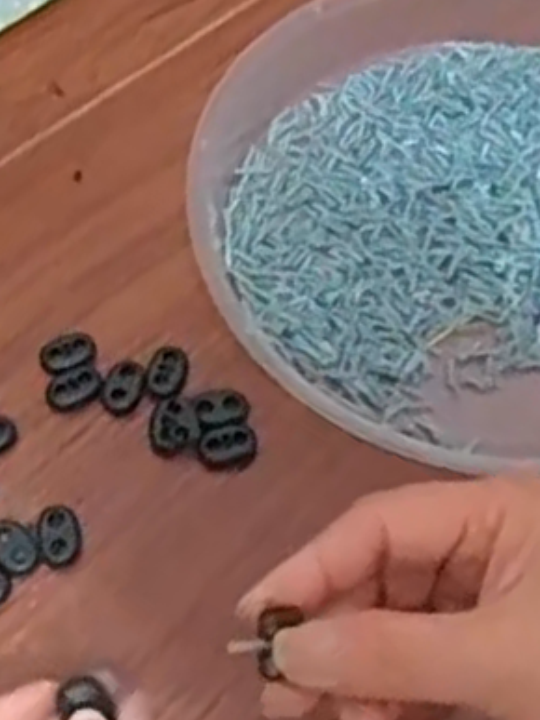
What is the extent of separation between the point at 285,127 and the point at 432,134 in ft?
0.208

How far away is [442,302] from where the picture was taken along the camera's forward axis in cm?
47.5

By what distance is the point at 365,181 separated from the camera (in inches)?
19.65

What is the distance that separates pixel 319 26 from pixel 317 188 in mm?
79

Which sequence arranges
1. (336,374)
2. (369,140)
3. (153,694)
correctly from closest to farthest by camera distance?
1. (153,694)
2. (336,374)
3. (369,140)

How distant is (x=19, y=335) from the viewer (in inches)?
18.83

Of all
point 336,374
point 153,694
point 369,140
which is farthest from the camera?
point 369,140

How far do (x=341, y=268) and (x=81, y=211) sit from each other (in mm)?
116

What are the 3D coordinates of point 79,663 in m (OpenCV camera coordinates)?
(-0.066, 0.104, 0.421)

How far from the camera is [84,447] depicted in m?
0.451

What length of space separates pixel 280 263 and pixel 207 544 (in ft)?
0.383

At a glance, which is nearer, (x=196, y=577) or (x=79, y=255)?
(x=196, y=577)

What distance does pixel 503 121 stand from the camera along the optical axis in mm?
511

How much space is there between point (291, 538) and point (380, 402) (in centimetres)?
6.2

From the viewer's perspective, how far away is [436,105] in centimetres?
51.8

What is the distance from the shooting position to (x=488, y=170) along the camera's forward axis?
49.6 centimetres

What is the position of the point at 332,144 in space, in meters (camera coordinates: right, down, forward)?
(0.027, -0.094, 0.512)

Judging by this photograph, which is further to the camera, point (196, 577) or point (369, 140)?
point (369, 140)

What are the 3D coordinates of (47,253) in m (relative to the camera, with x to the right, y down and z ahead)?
(-0.094, -0.044, 0.495)

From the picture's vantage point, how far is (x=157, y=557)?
437 mm

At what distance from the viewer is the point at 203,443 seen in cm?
44.6

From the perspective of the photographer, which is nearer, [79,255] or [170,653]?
[170,653]

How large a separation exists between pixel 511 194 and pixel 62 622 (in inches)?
9.57
